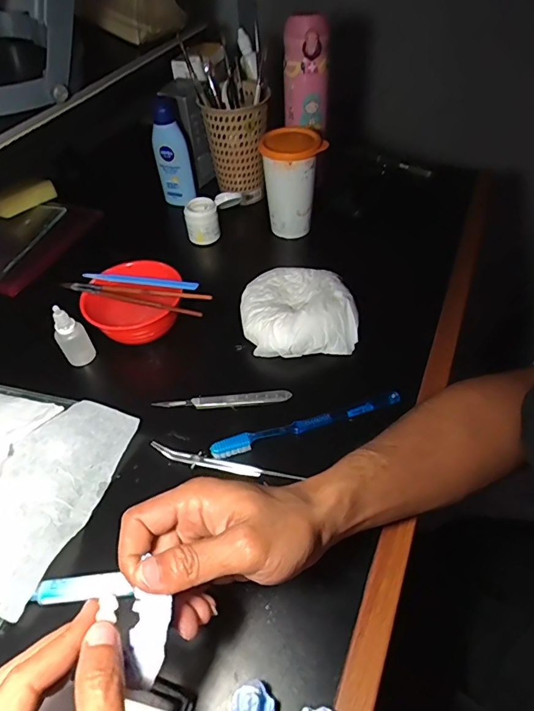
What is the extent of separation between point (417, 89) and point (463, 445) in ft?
2.25

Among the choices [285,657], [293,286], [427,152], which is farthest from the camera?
[427,152]

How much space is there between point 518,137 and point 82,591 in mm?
774

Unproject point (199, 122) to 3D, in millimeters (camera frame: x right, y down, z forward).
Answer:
(-96, -335, 656)

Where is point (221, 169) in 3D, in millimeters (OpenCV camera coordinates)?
(-67, -273, 670)

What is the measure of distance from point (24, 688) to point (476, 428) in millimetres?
317

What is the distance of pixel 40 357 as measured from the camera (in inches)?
20.98

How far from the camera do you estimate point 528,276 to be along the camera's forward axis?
1.05m

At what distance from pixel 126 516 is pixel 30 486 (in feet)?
0.55

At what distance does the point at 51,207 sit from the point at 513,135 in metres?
0.69

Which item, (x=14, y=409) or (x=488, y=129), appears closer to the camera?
(x=14, y=409)

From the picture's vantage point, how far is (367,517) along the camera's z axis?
31.8cm

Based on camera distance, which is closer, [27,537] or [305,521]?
[305,521]

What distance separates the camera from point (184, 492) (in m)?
0.28

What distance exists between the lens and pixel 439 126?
30.88 inches

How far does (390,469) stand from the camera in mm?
323

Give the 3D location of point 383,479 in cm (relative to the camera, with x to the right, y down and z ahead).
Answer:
(8.1, 8.6, 31.9)

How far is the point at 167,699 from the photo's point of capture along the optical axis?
0.952 feet

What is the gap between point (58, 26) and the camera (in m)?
0.48

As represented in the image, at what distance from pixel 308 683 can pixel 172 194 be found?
0.63 metres

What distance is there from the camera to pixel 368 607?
330 millimetres

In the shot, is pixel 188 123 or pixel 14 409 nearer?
pixel 14 409

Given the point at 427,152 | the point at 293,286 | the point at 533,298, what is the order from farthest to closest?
1. the point at 533,298
2. the point at 427,152
3. the point at 293,286
